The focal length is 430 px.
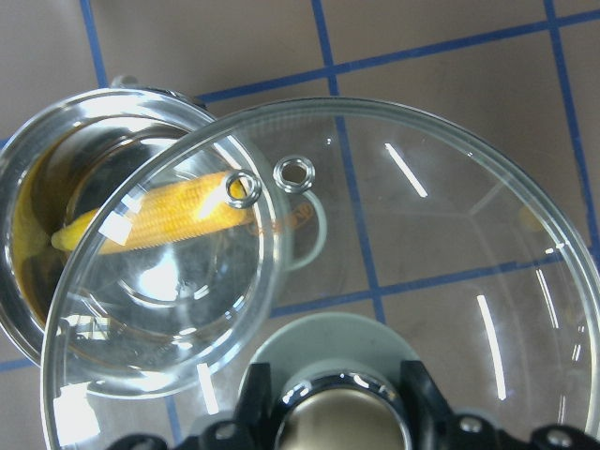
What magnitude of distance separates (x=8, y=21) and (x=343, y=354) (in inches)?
20.52

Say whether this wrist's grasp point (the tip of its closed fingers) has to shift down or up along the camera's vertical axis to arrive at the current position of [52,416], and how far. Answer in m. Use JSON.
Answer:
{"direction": "down", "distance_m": 0.024}

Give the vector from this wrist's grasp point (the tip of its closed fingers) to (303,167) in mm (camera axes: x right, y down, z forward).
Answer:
(-12, -88, 62)

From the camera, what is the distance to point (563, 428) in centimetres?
10.3

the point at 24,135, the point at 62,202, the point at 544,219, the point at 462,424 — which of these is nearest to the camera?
the point at 462,424

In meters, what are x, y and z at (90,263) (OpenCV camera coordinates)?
(-0.099, 0.019, 0.199)

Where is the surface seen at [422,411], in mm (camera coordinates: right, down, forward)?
(35, 56, 128)

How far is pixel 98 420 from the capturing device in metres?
0.202

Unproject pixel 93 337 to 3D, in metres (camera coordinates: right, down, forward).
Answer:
(-0.101, 0.055, 0.205)

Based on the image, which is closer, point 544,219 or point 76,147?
point 544,219

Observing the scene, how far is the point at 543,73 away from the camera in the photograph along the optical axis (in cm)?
44.4

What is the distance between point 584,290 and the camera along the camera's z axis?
19.0 centimetres

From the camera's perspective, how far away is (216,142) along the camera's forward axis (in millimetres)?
198

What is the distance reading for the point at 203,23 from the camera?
1.479ft

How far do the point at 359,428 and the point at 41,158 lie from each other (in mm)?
340

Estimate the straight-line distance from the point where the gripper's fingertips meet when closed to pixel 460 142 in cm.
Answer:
11.8

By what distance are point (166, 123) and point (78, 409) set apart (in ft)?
0.718

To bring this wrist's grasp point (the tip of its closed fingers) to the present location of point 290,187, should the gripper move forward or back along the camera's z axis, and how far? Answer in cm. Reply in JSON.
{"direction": "forward", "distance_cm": 7.2}

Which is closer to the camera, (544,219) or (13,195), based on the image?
(544,219)

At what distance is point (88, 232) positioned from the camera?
19.4cm

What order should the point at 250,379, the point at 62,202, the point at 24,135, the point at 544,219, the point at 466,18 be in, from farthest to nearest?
1. the point at 466,18
2. the point at 62,202
3. the point at 24,135
4. the point at 544,219
5. the point at 250,379

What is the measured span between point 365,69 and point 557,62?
0.647 ft

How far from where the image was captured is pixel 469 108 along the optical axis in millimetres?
448

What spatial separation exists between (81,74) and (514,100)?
17.88 inches

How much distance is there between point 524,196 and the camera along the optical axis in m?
0.196

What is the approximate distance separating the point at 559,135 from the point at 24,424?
0.654 metres

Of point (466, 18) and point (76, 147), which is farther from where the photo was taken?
point (466, 18)
